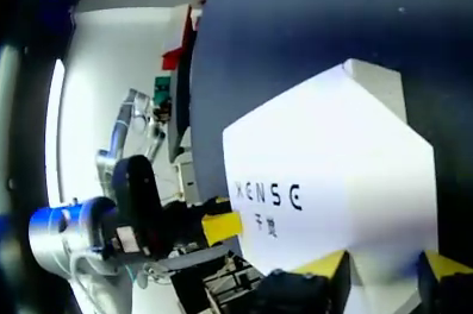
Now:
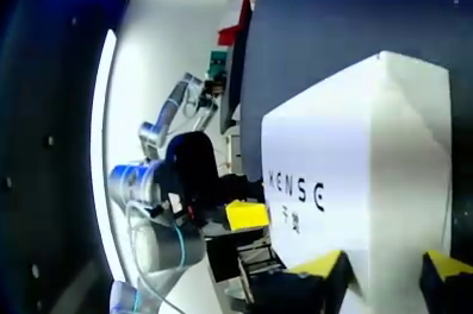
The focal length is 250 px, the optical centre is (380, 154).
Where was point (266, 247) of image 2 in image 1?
[230, 275]
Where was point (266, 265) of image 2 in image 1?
[234, 293]
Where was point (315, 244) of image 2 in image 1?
[295, 246]
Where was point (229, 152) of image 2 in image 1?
[180, 181]
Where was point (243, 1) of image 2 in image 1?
[186, 22]
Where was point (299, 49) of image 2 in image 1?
[250, 66]
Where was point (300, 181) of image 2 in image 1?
[273, 186]
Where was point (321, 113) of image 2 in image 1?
[288, 123]
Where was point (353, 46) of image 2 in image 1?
[306, 60]
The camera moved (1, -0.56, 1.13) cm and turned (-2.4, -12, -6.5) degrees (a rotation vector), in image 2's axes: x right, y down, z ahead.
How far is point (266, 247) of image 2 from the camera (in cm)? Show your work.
Same point in image 1: (230, 275)
Lens distortion: too large to triangulate
Depth by eye ≈ 215.7 cm
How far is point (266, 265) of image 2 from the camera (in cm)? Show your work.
Same point in image 1: (234, 293)
Lens distortion: too large to triangulate
Depth by eye ≈ 206.3 cm
